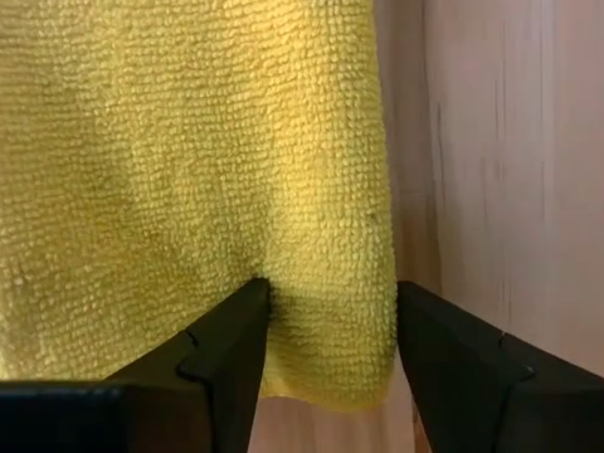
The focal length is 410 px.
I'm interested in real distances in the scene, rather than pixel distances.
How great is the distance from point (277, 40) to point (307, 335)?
6.9cm

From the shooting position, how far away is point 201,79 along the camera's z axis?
0.311 feet

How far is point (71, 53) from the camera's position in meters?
0.092

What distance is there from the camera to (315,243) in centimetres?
9.5

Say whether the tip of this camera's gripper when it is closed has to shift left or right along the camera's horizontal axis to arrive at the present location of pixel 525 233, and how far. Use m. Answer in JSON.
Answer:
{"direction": "right", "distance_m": 0.050}

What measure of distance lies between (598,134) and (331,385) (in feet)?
0.307

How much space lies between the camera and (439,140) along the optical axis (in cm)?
10.2

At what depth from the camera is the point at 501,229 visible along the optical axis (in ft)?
0.352

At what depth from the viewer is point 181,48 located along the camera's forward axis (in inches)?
3.67

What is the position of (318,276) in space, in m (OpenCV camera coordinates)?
(0.004, 0.012, 0.096)

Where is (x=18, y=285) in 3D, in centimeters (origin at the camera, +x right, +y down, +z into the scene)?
(-6.4, 1.3, 9.0)

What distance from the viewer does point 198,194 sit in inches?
3.87

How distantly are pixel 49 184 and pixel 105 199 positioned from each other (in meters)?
0.012

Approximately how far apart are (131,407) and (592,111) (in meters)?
0.121

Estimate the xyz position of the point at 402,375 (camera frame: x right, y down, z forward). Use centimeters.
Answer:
(2.7, 4.1, 11.1)

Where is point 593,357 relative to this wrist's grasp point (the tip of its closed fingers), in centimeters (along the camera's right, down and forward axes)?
(7.4, 1.8, 0.6)

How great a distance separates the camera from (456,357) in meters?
0.073

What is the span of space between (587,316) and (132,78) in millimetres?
134

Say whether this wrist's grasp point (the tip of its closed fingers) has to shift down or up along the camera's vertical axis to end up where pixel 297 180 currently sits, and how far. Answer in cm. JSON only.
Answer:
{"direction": "up", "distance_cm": 3.1}

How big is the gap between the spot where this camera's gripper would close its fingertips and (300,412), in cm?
3.3

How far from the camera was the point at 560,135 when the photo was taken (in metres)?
0.104

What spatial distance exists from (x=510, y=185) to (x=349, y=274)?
0.050 meters

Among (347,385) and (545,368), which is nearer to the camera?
(545,368)
